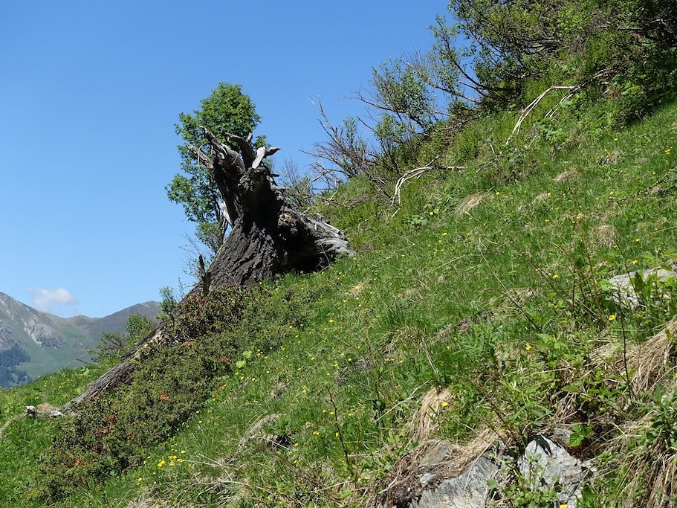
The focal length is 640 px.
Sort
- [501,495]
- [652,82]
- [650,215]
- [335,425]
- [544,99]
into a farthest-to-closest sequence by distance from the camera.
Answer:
1. [544,99]
2. [652,82]
3. [650,215]
4. [335,425]
5. [501,495]

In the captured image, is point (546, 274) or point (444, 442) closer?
point (444, 442)

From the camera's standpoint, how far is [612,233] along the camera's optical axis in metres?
7.11

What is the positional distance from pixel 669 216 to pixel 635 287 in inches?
107

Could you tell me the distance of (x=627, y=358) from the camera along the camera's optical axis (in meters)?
4.34

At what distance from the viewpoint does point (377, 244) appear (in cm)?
1336

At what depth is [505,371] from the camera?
4.94 meters

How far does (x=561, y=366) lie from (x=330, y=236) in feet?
30.9

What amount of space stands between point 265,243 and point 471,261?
5.80 m

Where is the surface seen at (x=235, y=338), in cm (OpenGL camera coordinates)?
(-174, -143, -1076)

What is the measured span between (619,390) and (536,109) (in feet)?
39.0

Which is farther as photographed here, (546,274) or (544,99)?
(544,99)

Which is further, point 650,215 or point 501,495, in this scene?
point 650,215

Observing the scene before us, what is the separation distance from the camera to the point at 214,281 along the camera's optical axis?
1345cm

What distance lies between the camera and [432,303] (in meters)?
7.42

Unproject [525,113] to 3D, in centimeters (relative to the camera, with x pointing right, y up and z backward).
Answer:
(435, 328, -1504)

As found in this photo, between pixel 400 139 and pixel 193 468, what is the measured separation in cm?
1328

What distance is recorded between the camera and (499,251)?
8.31 metres

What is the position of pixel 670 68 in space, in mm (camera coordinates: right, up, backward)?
(6389, 3575, -12438)

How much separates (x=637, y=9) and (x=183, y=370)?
428 inches

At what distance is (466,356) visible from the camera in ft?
17.6

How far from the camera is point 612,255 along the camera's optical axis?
507 centimetres

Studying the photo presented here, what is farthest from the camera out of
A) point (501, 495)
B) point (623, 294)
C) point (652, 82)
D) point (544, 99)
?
point (544, 99)
